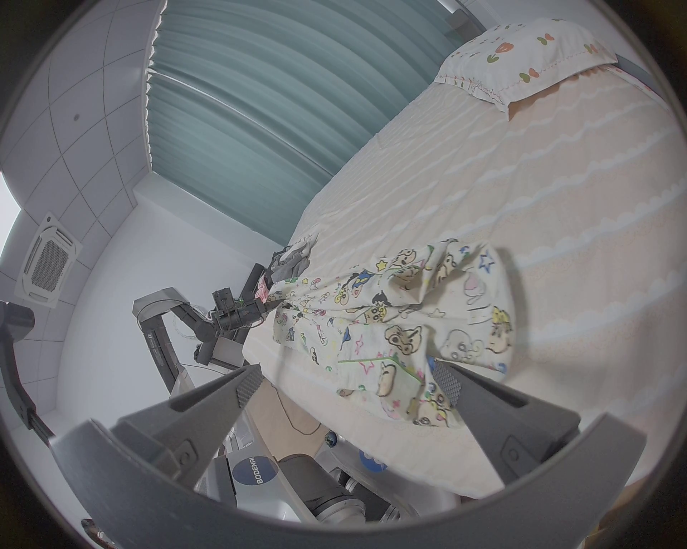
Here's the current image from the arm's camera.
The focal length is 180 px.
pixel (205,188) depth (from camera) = 2.07 metres
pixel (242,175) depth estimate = 1.82 metres
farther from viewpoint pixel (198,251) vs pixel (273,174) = pixel (198,251)
